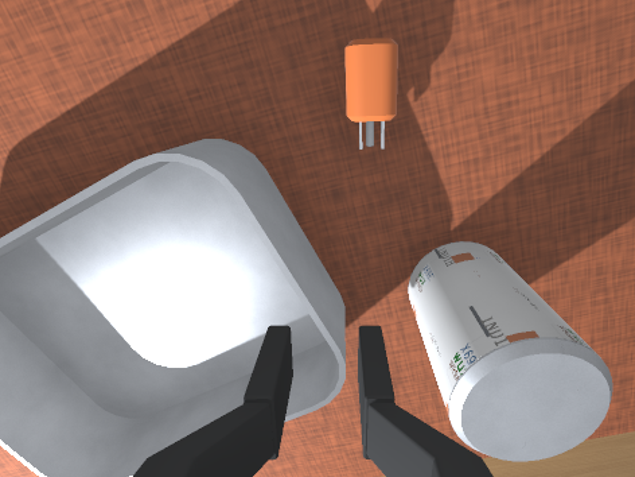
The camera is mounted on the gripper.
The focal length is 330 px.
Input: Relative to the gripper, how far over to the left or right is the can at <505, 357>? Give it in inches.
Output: Right by 2.9 inches.
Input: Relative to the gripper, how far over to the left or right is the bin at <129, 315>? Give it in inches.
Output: Left by 6.3 inches.
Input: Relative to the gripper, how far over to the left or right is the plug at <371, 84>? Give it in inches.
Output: Right by 0.8 inches.
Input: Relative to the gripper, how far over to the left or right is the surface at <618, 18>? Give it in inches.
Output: Right by 6.5 inches.
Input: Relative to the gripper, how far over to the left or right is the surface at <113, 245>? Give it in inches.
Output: Left by 6.2 inches.
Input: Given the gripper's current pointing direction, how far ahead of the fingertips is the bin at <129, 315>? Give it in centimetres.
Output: ~14.1 centimetres.
